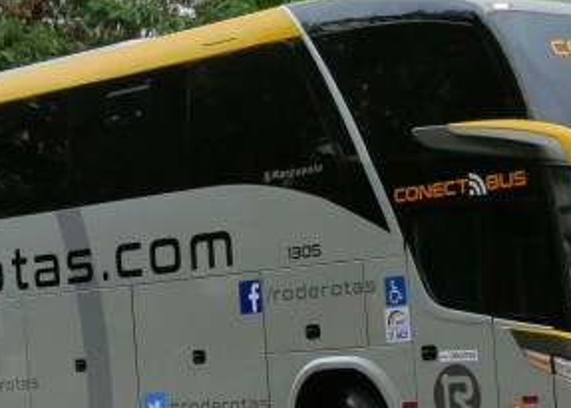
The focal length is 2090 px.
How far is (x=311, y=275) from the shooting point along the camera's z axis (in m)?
17.3

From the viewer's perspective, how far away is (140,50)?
19051mm

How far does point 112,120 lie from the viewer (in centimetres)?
1906

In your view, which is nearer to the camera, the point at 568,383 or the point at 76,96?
the point at 568,383

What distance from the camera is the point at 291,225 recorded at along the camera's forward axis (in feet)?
57.0

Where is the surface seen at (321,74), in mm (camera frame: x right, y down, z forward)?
(291, -1050, 17034)

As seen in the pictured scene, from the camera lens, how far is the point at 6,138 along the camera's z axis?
66.8 ft

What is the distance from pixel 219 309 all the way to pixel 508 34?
384cm

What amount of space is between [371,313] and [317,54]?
216cm

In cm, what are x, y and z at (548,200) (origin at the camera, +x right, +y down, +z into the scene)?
(195, -3, 1558)

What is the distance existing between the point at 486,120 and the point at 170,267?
3935mm

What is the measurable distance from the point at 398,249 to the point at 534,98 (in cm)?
169

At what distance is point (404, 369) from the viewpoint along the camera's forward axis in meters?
16.5

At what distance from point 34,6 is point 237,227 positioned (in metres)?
20.2

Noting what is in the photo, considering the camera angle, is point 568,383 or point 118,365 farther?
point 118,365

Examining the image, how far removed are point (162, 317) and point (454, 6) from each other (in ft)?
14.2

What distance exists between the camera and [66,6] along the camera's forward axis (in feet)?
126

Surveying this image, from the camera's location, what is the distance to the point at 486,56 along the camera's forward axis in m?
16.0

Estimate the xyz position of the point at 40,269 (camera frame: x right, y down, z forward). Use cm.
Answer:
(-234, 63, 1999)

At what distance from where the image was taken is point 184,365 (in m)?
18.6
